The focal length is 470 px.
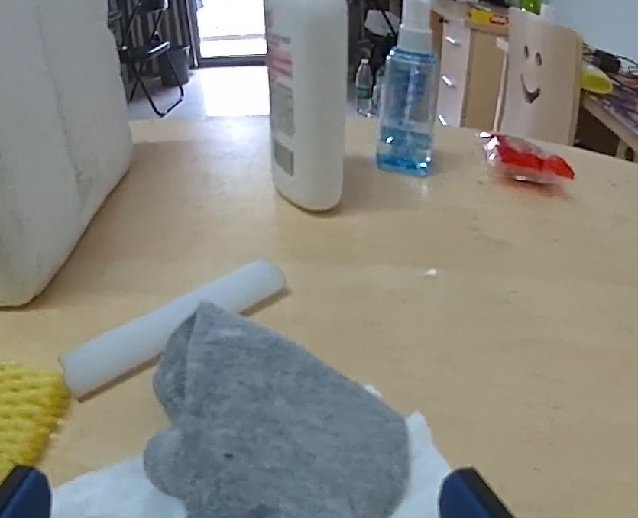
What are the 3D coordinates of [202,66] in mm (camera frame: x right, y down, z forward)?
(-831, -1518, 3334)

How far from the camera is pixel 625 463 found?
0.483 feet

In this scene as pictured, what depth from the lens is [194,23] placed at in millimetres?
3105

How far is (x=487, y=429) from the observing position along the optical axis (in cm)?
16.0

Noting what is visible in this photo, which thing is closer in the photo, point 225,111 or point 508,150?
point 508,150

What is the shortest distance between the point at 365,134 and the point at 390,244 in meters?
0.154

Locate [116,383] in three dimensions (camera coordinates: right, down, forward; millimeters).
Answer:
(-79, 48, 167)

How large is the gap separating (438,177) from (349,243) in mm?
111

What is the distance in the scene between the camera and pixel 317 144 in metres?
0.244

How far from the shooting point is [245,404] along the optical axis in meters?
0.122

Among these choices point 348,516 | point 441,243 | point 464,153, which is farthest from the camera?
point 464,153

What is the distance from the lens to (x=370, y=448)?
130 mm

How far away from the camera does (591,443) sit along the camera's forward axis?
15.5 cm

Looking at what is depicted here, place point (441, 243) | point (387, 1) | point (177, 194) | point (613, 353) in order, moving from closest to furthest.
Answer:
1. point (613, 353)
2. point (441, 243)
3. point (177, 194)
4. point (387, 1)

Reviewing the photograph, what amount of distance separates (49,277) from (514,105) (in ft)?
3.165

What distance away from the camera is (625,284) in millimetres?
241

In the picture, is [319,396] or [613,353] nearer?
[319,396]

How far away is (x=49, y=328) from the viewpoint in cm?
18.9

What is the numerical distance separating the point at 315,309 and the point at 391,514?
0.328 feet

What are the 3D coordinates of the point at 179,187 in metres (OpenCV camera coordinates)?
(-0.089, -0.048, 0.295)

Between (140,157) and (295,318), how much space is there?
0.210 meters

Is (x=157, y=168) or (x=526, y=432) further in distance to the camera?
(x=157, y=168)

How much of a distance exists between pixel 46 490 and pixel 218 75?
11.377ft
